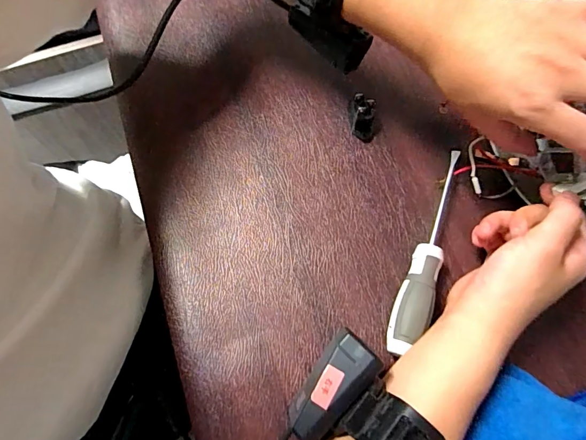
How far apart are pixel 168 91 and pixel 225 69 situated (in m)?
0.06

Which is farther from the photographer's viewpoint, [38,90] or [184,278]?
[38,90]

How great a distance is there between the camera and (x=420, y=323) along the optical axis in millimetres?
284

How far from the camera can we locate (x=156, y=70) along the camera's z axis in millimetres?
387

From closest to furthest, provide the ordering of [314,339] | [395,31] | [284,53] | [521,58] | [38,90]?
[521,58] < [395,31] < [314,339] < [284,53] < [38,90]

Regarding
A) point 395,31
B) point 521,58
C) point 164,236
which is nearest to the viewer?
point 521,58

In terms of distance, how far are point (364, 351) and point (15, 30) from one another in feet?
1.09

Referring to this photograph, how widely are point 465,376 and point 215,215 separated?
220 mm

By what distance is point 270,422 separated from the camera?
0.922 feet

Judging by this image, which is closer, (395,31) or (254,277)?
(395,31)

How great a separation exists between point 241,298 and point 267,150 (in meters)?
0.14

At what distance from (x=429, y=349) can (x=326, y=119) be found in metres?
0.22

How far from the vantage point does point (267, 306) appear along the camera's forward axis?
0.31m

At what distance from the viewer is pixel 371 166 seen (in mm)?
360

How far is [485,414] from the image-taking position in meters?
0.25

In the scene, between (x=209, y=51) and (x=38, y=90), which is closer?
(x=209, y=51)

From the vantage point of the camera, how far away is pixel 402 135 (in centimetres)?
37.4

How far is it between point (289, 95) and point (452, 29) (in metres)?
0.17

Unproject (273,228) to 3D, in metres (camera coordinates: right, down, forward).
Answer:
(-0.017, 0.007, 0.335)

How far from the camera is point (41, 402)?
0.22 m

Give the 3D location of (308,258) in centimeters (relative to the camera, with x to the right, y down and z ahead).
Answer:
(1.3, 3.2, 32.7)

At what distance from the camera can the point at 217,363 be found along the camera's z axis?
294 mm

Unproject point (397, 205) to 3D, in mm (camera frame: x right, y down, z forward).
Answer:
(92, -13, 347)
